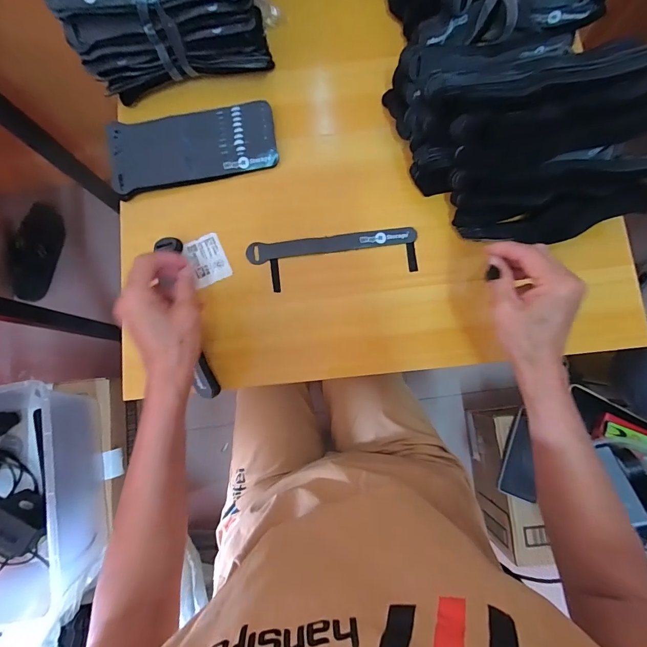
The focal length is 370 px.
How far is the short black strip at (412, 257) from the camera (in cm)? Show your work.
Opposite edges: (409, 242), (413, 272)
Actual span ≈ 3.5 cm
Apparent span = sqrt((413 - 409)^2 + (272 - 242)^2) = 30 px
Depth = focal length * actual span / apparent span = 370 * 3.5 / 30 = 43.2 cm
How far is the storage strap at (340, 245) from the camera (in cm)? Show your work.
Opposite edges: (246, 255), (416, 231)
Actual span ≈ 20.4 cm
Apparent span = sqrt((416 - 246)^2 + (255 - 231)^2) = 172 px
Depth = focal length * actual span / apparent span = 370 * 20.4 / 172 = 43.9 cm
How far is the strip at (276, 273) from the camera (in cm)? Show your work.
Opposite edges: (273, 258), (277, 293)
Actual span ≈ 4.1 cm
Apparent span = sqrt((277 - 273)^2 + (293 - 258)^2) = 35 px
Depth = focal length * actual span / apparent span = 370 * 4.1 / 35 = 43.3 cm
